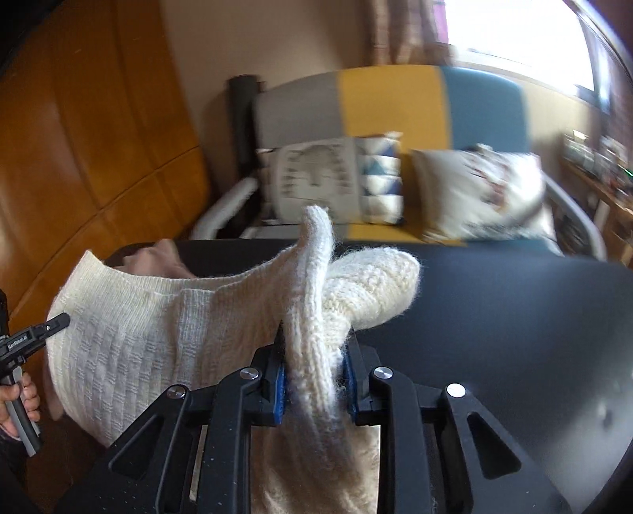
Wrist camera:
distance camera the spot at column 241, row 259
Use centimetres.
48.6 cm.
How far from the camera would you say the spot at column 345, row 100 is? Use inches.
29.1 in.
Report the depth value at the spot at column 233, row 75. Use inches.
36.6 in.
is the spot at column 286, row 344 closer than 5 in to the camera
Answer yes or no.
Yes.
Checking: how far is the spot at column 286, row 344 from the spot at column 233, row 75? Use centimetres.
137.2 cm.
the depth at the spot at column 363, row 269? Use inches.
5.3 in.
